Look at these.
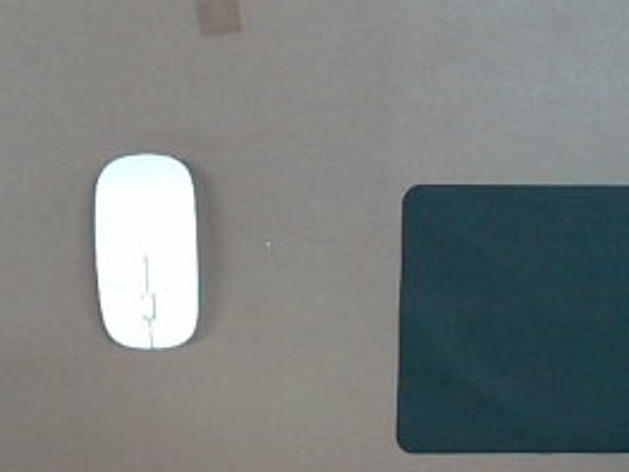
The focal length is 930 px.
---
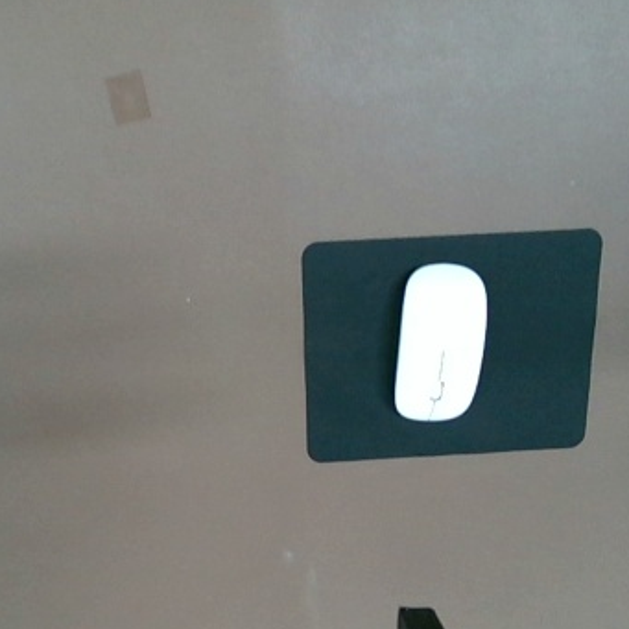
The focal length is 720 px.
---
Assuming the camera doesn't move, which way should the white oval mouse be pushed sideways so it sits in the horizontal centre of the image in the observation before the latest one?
Right.
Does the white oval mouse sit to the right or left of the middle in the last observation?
Right.
